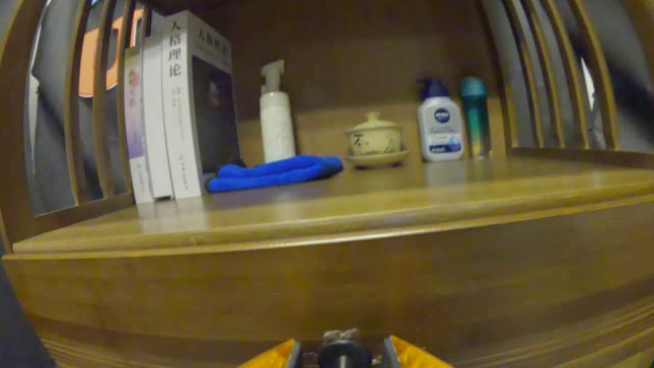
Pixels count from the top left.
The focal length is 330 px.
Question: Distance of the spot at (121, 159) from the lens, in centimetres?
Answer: 34.8 cm

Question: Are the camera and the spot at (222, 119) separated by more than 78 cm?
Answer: no

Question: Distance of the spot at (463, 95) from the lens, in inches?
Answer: 17.8 in

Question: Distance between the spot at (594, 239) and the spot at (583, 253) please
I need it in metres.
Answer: 0.011 m

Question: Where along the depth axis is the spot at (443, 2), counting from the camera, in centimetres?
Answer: 44.6 cm

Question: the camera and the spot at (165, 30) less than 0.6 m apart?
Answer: yes

